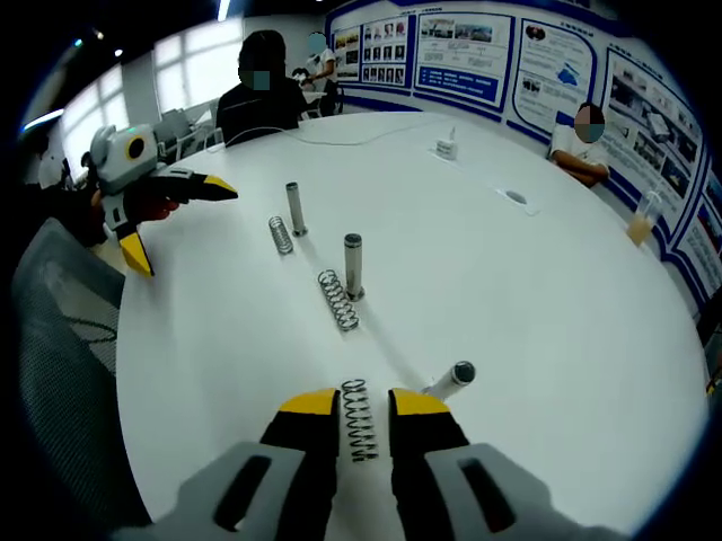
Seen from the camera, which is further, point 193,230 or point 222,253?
point 193,230

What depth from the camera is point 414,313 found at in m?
0.18

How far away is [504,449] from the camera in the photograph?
0.11 metres

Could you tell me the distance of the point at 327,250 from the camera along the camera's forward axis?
225mm

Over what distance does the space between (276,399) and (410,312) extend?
0.12 m

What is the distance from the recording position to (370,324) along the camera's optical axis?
174 mm

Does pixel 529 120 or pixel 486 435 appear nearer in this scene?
pixel 486 435

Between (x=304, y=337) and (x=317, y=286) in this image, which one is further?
(x=317, y=286)

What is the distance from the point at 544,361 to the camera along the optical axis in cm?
14.8

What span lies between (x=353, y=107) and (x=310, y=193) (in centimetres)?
400.3

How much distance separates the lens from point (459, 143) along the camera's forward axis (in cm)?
52.3

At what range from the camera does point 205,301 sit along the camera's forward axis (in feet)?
0.59

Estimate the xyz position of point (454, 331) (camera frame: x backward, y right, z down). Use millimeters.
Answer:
(-170, 68, 41)

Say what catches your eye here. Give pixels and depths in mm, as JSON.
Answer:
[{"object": "pin", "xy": [449, 382], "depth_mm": 98}]

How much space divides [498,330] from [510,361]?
28 mm

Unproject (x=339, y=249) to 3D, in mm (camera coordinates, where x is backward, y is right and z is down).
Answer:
(-226, -25, -28)

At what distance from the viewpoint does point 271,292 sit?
0.624 feet

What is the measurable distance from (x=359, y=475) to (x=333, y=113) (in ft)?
8.77
